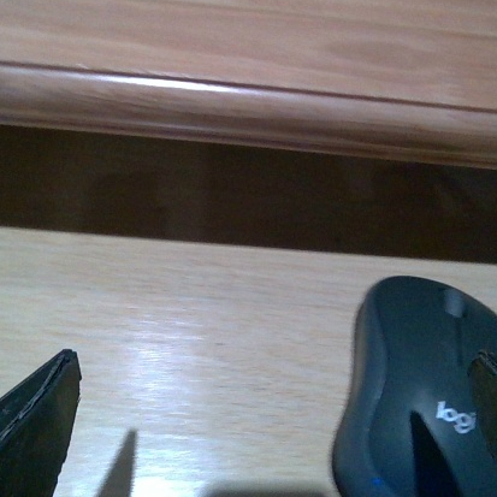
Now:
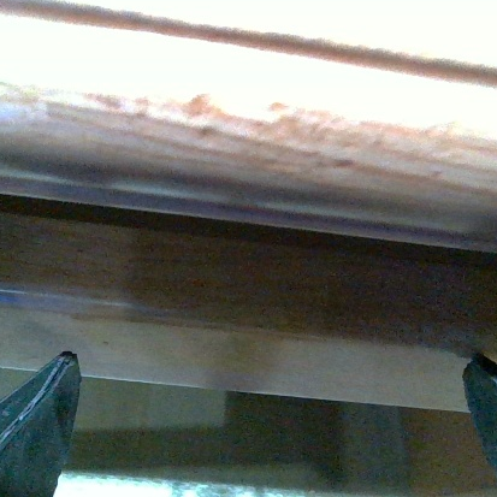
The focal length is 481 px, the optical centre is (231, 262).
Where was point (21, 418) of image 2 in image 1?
on the gripper
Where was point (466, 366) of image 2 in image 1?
on the gripper
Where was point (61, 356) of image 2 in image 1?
on the gripper
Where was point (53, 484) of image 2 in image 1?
on the gripper
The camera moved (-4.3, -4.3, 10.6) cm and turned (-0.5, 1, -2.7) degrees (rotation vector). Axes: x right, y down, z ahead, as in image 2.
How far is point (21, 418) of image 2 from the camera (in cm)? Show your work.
Match in image 1: it moves with the camera, so can't triangulate
Depth by eye ≈ 7.8 cm
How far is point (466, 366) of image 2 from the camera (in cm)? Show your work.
Match in image 1: it moves with the camera, so can't triangulate
Depth by eye ≈ 10.4 cm
